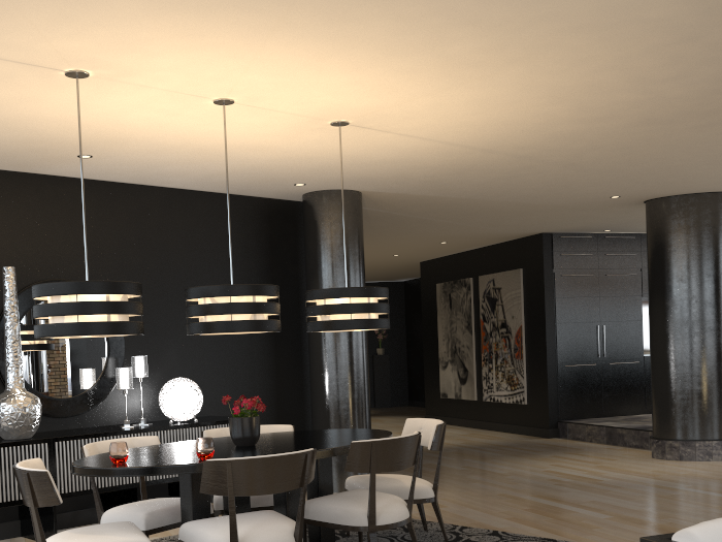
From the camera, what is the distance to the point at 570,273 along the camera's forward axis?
12.3m

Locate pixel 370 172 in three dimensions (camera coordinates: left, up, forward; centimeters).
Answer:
(-8, 79, 763)

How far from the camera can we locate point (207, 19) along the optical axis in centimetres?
404

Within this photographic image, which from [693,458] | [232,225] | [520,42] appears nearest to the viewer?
[520,42]

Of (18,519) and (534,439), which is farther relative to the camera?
(534,439)

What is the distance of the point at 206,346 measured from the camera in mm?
7937

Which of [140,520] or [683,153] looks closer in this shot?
[140,520]

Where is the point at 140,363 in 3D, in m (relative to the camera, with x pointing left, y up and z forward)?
(1.75, -0.73, 7.14)

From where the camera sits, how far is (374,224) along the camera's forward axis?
10.8m

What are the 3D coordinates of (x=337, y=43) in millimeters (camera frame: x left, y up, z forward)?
(111, 1059, 4440)

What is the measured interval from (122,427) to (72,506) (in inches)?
29.6

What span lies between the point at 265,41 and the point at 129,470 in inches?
83.9

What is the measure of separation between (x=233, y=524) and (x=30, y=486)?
0.96 meters

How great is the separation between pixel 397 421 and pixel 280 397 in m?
7.53

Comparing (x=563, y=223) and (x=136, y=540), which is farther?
(x=563, y=223)

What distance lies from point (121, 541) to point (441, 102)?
10.2ft

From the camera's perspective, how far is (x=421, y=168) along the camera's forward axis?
7.55 m

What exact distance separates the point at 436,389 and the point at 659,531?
9152 millimetres

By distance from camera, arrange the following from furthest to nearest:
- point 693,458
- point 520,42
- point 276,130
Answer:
point 693,458, point 276,130, point 520,42

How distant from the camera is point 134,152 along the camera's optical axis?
6477 millimetres

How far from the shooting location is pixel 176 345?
7722mm

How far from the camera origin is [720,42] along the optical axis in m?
4.71

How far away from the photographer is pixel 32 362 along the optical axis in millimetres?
6794
